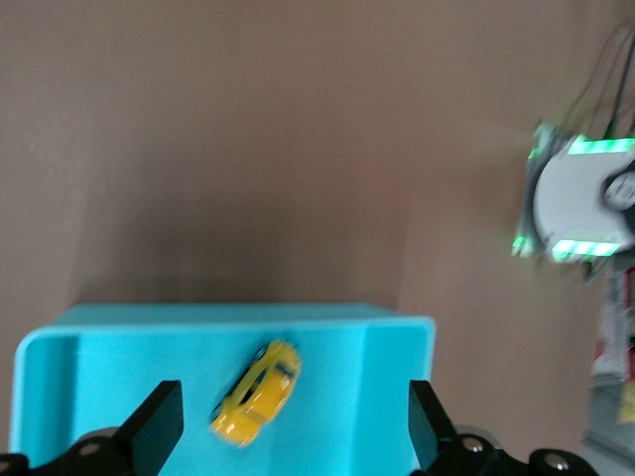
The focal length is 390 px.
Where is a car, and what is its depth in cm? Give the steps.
Pixel: (258, 392)
Edges: (240, 379), (280, 409)
Apparent size = √((280 - 240)² + (409 - 379)²) = 50 px
Physical size ≈ 4.7 cm
Distance = focal length × physical size / apparent size = 390 × 4.7 / 50 = 36.7 cm
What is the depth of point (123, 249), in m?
0.33
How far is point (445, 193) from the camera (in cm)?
49.0
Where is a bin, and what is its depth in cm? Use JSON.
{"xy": [100, 368], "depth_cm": 32.9}
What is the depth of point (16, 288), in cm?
29.9
